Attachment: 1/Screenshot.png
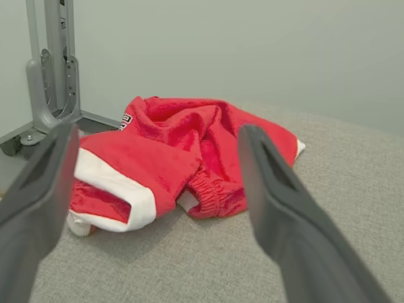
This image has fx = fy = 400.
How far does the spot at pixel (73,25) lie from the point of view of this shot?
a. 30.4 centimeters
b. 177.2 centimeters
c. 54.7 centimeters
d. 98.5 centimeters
d
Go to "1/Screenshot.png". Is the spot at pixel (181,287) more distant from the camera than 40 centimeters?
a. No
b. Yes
a
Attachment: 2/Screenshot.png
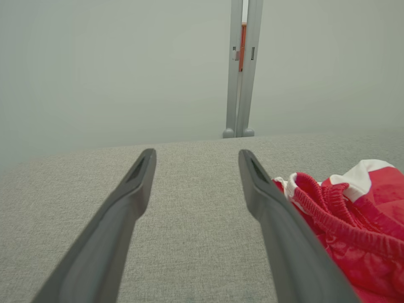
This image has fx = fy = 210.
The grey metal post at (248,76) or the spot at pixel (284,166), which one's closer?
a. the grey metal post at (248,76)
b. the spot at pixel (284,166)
b
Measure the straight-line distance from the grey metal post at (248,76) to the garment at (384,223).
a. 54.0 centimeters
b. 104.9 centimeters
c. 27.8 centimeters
a
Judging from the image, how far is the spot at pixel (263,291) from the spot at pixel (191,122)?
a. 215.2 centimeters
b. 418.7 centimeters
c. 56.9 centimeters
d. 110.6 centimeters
c
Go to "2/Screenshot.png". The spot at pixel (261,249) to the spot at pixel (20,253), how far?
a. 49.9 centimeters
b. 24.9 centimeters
b
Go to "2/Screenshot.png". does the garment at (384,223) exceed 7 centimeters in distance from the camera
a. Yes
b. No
a
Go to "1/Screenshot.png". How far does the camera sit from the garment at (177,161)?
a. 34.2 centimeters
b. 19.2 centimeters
a
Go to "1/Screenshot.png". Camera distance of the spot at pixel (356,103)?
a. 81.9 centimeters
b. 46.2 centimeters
a
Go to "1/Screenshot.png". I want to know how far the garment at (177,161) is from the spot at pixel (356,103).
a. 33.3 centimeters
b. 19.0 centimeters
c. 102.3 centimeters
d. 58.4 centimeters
d
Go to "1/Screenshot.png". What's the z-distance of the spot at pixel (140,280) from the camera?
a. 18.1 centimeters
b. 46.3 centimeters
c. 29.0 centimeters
c
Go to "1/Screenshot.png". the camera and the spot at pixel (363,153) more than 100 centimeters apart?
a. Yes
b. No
b
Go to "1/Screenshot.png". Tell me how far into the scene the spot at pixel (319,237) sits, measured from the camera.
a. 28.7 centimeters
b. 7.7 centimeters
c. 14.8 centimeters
b
